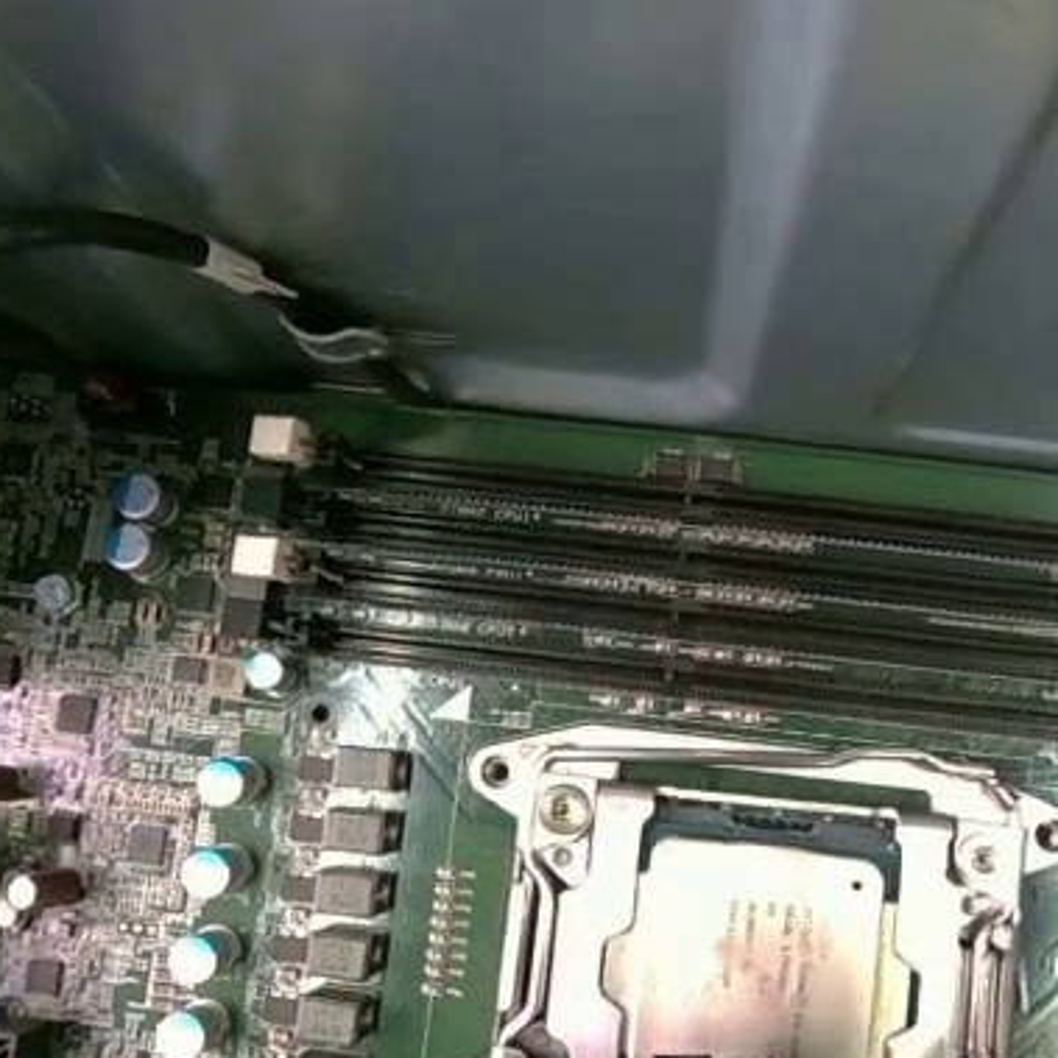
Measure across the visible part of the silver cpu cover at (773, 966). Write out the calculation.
Real size: about 8.2 cm
Opposite edges: (507, 946), (1011, 984)
Apparent size = sqrt((1011 - 507)^2 + (984 - 946)^2) = 505 px
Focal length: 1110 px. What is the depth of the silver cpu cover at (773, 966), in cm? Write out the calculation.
Depth = focal length * real size / apparent size = 1110 * 8.2 / 505 = 18.0 cm
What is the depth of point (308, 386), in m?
0.199
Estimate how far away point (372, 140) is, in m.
0.123
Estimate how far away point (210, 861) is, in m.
0.180
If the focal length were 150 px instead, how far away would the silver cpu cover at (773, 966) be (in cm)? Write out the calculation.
Depth = focal length * real size / apparent size = 150 * 8.2 / 505 = 2.4 cm
